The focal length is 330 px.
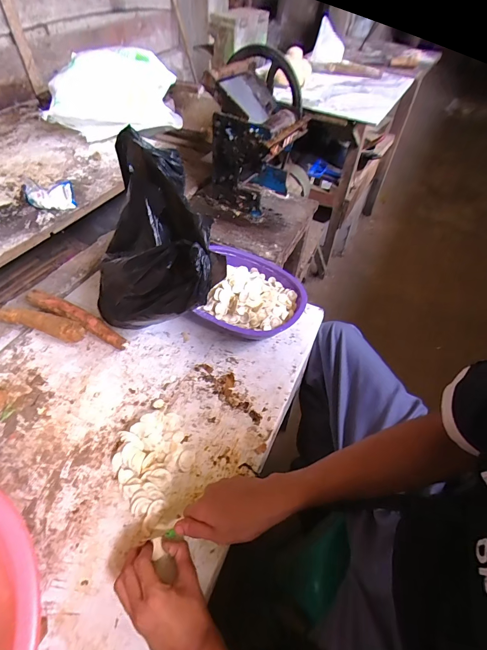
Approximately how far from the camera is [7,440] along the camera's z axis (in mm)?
535

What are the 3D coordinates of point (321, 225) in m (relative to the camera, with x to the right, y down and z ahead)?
(0.339, -0.434, 1.416)

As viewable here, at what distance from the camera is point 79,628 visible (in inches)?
15.48

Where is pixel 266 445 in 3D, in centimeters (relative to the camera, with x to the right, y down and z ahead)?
(3.9, 20.3, 54.6)

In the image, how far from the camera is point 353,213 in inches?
61.74

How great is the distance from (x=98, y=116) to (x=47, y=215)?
0.48 metres

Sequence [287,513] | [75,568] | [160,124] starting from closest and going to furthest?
1. [287,513]
2. [75,568]
3. [160,124]

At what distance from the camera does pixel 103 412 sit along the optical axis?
1.877 feet

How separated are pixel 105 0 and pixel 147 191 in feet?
5.94

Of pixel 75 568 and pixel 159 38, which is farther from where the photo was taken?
pixel 159 38

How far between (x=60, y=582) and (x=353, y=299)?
1.62m

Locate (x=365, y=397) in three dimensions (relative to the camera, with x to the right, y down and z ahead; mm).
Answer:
(228, 136, 609)

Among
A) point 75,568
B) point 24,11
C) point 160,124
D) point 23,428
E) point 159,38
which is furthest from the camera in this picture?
point 159,38

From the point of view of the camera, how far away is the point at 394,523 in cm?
42.1

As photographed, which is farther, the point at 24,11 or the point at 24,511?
the point at 24,11

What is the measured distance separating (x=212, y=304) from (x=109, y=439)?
31.1 cm

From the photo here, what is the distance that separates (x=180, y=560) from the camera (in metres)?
0.42

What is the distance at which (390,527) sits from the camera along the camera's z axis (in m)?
0.42

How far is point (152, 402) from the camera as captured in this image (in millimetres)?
586

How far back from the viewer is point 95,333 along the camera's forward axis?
658 mm

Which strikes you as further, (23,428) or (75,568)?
(23,428)

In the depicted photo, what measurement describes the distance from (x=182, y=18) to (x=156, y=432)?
2487 mm

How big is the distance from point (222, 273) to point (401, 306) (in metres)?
1.51
